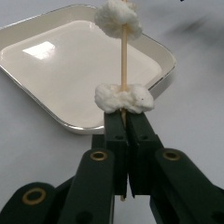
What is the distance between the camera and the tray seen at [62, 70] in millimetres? Depth: 199 mm.
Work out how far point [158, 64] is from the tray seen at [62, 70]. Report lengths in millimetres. approx 106 mm
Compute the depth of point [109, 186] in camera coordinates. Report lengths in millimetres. 56 mm, roughly.
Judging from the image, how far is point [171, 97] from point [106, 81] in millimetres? Around 67 mm, point to point.
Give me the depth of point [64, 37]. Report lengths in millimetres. 234 mm from the camera.
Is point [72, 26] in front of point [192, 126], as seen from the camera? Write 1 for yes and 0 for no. 0
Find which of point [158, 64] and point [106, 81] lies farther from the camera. It would be point [158, 64].
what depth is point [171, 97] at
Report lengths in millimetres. About 207 mm.
